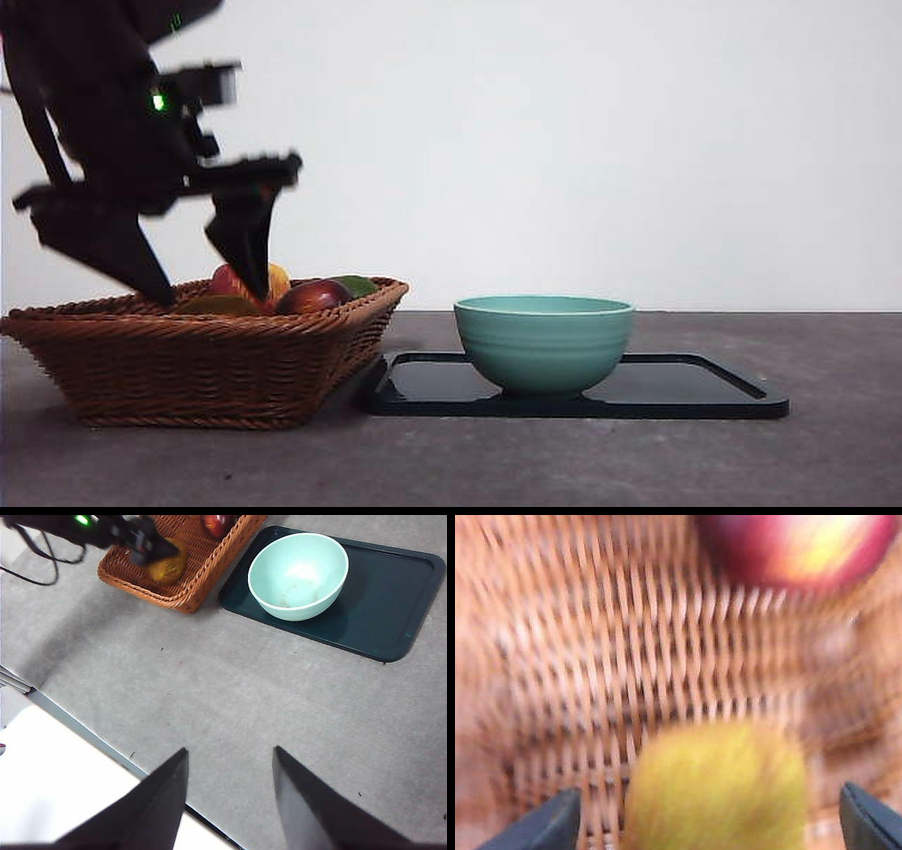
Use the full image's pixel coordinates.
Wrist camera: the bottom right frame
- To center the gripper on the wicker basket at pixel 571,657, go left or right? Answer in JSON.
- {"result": "left"}
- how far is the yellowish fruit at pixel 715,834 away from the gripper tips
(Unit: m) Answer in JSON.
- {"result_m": 0.01}
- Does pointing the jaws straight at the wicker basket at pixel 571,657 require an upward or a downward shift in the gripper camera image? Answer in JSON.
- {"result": "up"}
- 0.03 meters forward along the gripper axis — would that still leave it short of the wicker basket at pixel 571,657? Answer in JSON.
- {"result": true}
